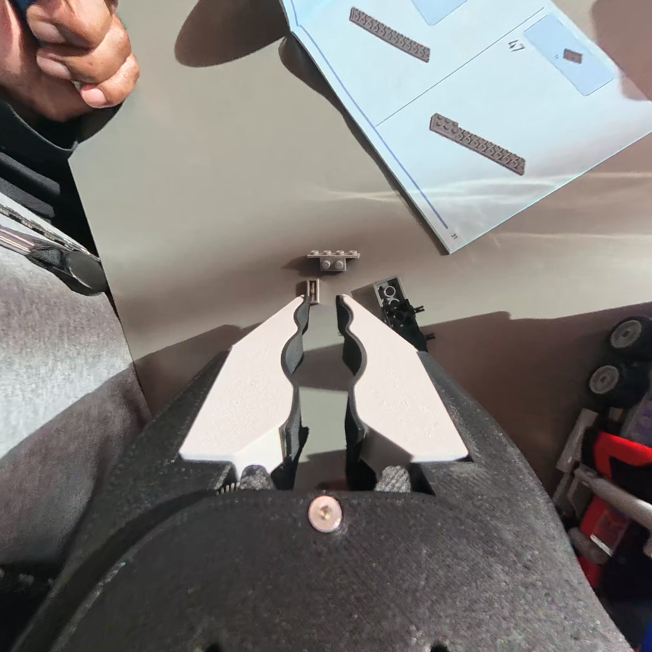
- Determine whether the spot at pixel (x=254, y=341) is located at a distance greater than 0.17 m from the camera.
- no
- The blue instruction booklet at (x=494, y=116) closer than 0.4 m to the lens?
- yes
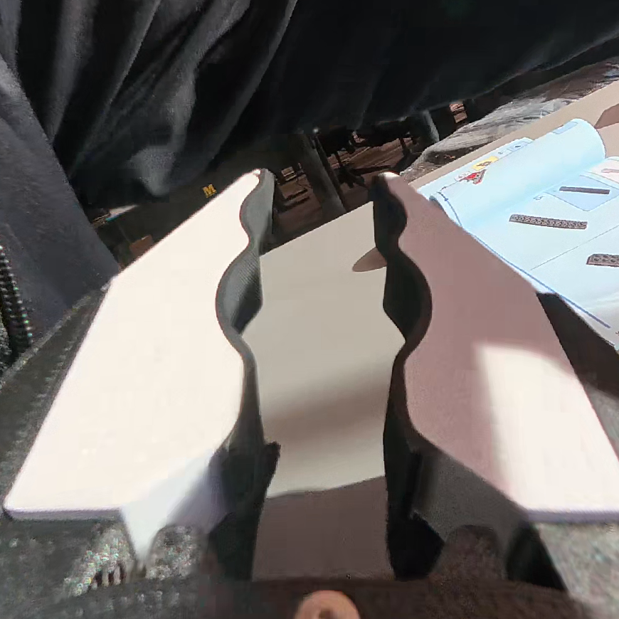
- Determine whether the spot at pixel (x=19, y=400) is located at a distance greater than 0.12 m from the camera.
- no
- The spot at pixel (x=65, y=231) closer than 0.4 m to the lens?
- yes
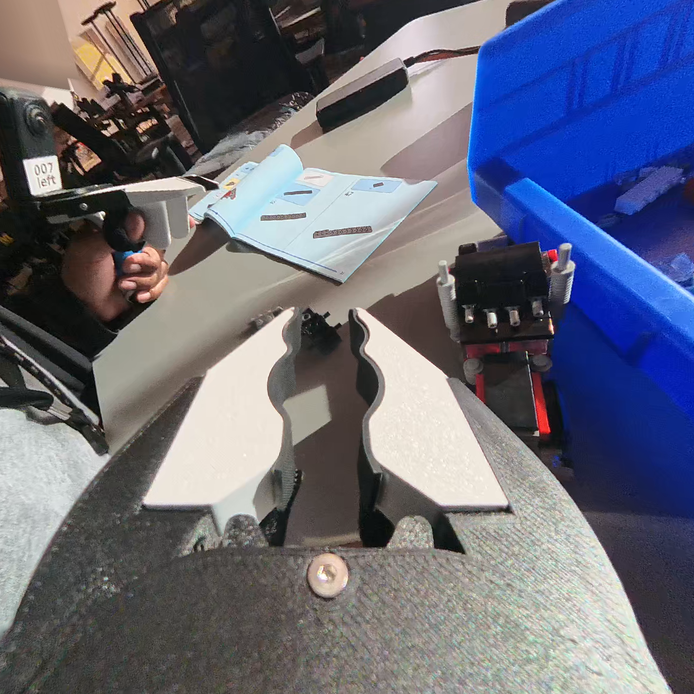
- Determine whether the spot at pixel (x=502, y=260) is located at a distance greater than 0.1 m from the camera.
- yes
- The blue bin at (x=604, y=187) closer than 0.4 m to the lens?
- yes
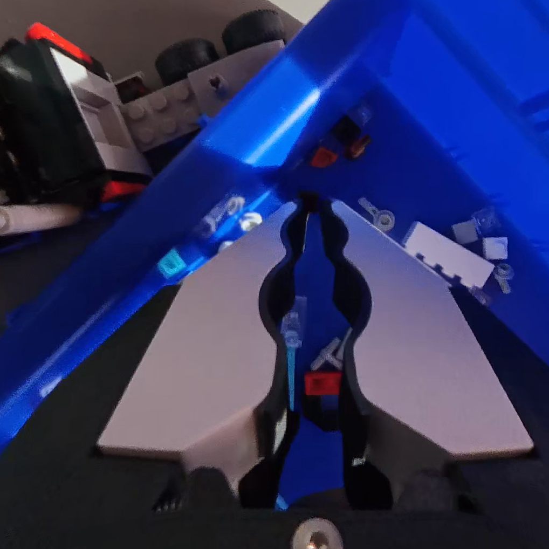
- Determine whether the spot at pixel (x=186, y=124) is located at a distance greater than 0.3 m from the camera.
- no
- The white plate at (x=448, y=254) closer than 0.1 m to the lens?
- no
